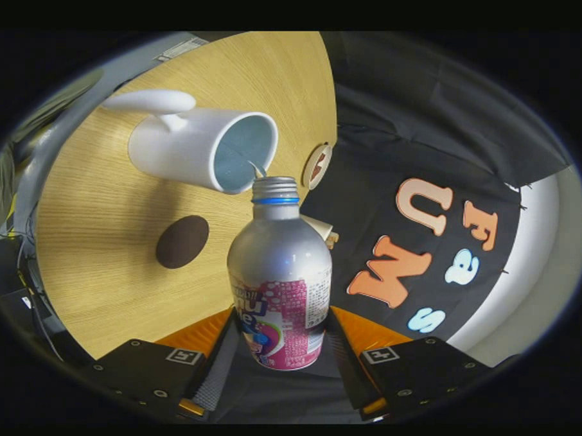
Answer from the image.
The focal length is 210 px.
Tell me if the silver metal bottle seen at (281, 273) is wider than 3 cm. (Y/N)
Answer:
Y.
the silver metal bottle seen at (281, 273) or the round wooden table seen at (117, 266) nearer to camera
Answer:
silver metal bottle
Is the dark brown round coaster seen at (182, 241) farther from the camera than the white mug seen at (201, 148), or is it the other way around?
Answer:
dark brown round coaster
